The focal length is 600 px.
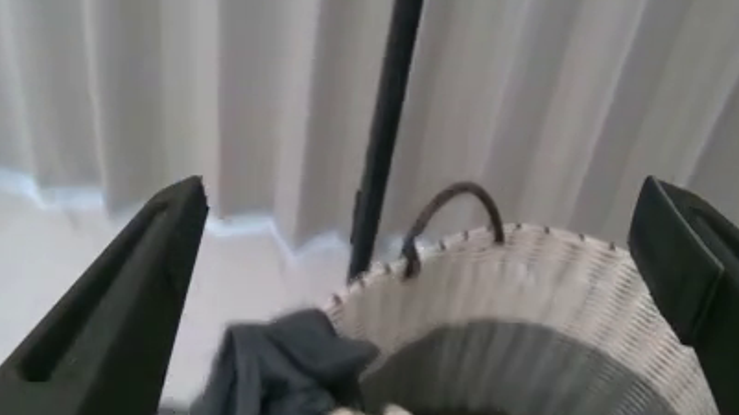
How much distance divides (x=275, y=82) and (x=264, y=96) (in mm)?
43

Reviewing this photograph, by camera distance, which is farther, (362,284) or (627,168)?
(627,168)

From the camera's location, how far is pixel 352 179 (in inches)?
50.62

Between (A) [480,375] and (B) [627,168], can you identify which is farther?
(B) [627,168]

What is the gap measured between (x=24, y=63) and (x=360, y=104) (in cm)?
69.7

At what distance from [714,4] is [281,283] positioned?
0.98m

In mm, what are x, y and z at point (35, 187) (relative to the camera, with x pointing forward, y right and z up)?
(1349, -760, 46)

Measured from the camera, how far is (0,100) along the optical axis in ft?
4.22

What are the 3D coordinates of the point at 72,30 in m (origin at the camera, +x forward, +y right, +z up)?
(1.194, -0.598, 0.357)

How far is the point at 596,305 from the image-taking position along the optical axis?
0.72 m

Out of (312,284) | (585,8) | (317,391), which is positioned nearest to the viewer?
(317,391)

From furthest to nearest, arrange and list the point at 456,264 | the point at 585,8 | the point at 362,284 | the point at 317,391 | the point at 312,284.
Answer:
the point at 312,284 > the point at 585,8 > the point at 456,264 > the point at 362,284 > the point at 317,391

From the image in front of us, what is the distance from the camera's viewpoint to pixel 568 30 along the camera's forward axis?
1.10 m

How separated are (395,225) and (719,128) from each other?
0.69m

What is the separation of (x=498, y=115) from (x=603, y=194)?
30.3 cm

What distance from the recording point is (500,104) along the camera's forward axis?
116.4 centimetres

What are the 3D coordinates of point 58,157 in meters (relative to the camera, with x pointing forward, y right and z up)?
(1.330, -0.699, 0.111)

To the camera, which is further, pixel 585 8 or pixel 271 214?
pixel 271 214

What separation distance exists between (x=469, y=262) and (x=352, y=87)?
0.62 metres

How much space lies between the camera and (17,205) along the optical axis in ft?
4.25

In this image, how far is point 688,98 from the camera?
3.728 ft

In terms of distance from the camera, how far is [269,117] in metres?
1.26

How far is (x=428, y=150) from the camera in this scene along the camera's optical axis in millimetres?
1243
